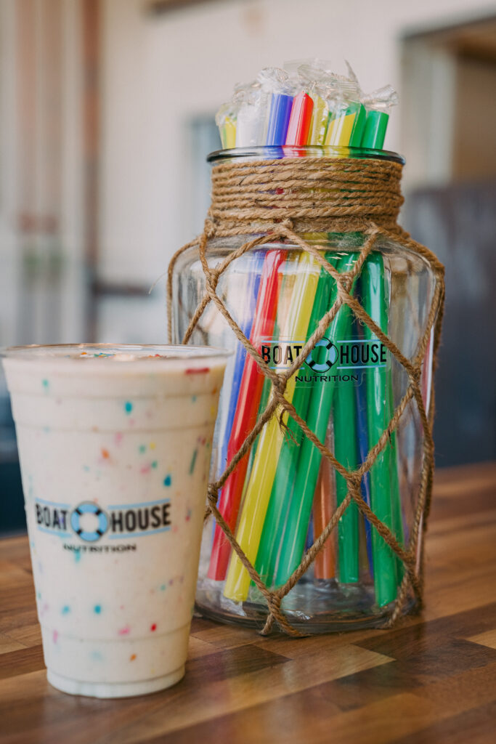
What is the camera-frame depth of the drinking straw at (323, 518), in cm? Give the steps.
Edge pixels: (322, 459), (326, 580)
Actual size across the line of sight ≈ 7.9 cm
Size in pixels = √((326 − 322)² + (580 − 459)²) = 121 px
Focal length ≈ 830 px
Depth = focal length × actual size / size in pixels = 830 × 7.9 / 121 = 54.2 cm
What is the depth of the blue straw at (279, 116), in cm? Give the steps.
Edge pixels: (282, 94), (275, 146)
Actual size across the line of sight ≈ 3.5 cm
Size in pixels = √((282 − 275)² + (146 − 94)²) = 52 px
Depth = focal length × actual size / size in pixels = 830 × 3.5 / 52 = 55.9 cm
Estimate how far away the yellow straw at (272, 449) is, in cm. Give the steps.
Edge pixels: (309, 256), (232, 601)
Actual size across the line of sight ≈ 22.9 cm
Size in pixels = √((309 − 232)² + (601 − 256)²) = 353 px
Depth = focal length × actual size / size in pixels = 830 × 22.9 / 353 = 53.8 cm
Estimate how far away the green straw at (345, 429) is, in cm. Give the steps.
Edge pixels: (341, 307), (349, 583)
Actual size across the line of sight ≈ 18.1 cm
Size in pixels = √((349 − 341)² + (583 − 307)²) = 276 px
Depth = focal length × actual size / size in pixels = 830 × 18.1 / 276 = 54.4 cm
